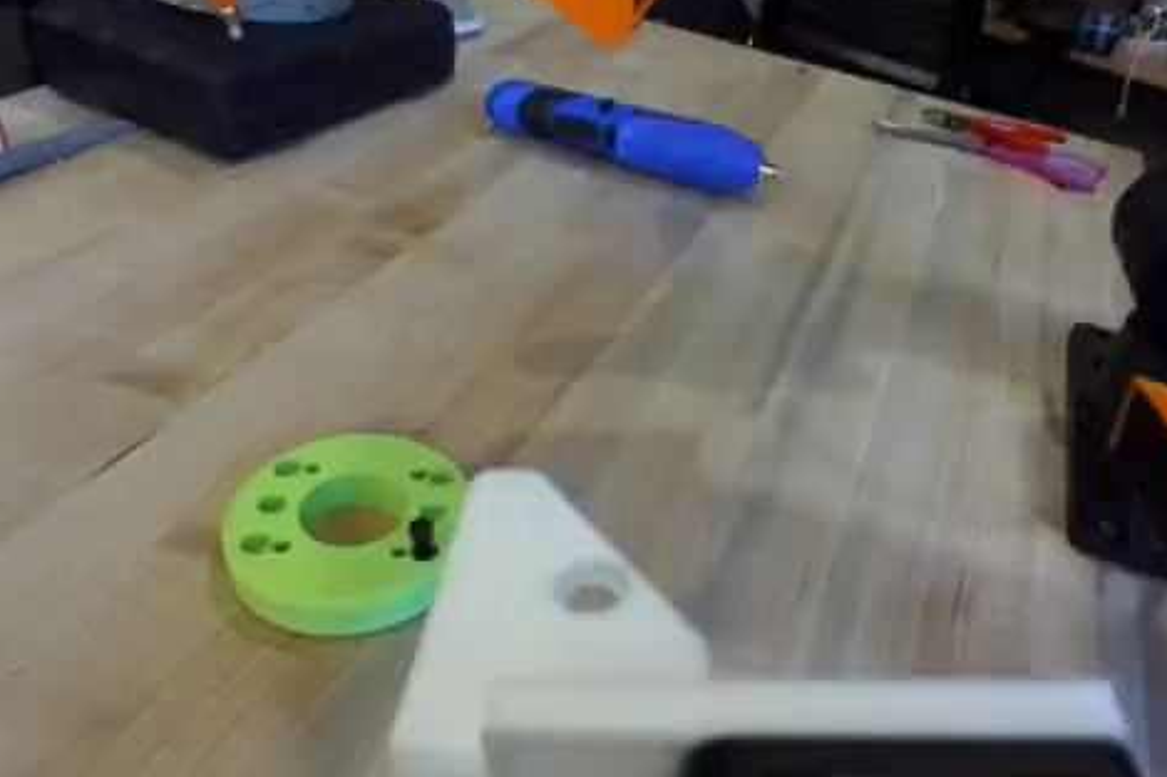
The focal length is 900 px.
Measure the straight-line distance from the bare white holder at x=540, y=626 to the blue screwdriver at x=626, y=135. (Unit: millimetres) Number only.
563

